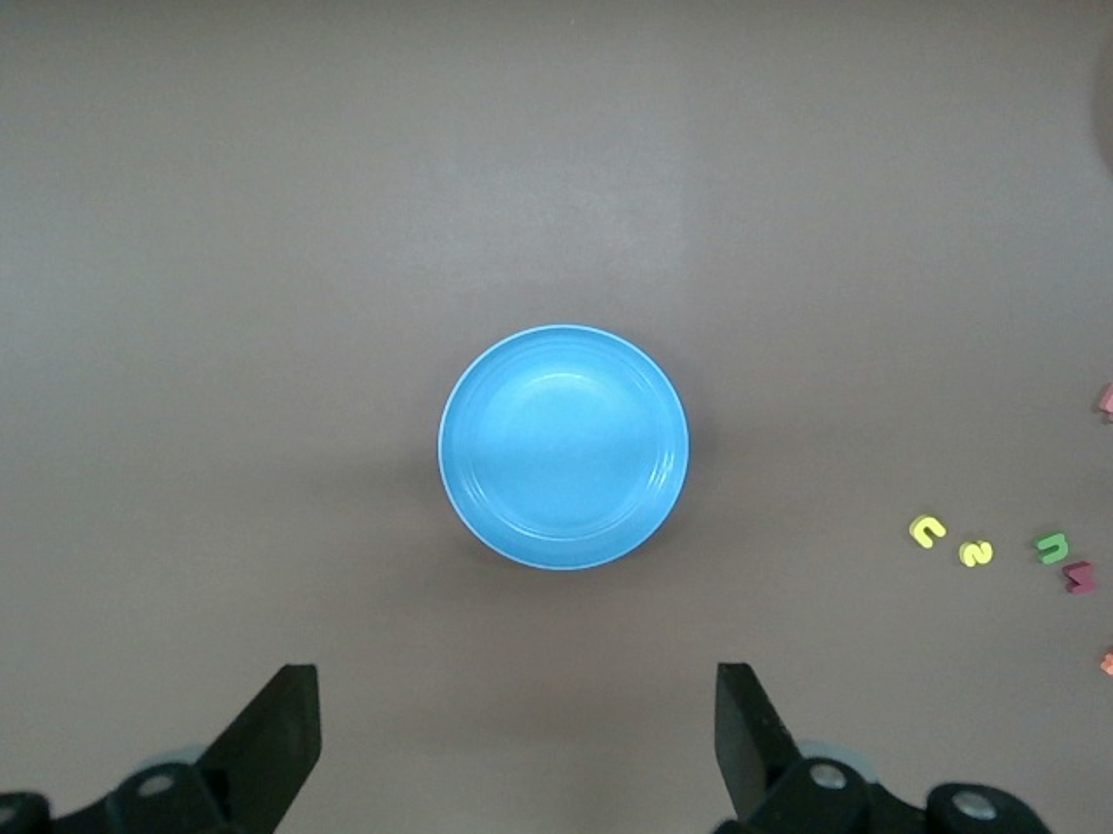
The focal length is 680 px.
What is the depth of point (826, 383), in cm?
55.3
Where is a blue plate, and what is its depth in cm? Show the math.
Location: (562, 450)
Endpoints: (439, 447), (687, 447)
Span in the image = 687 − 439 = 248 px
Actual span ≈ 19.7 cm
Depth = focal length × actual span ÷ span in the image = 680 × 19.7 ÷ 248 = 54.0 cm
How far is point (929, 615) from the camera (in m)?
0.59
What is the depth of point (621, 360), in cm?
53.5
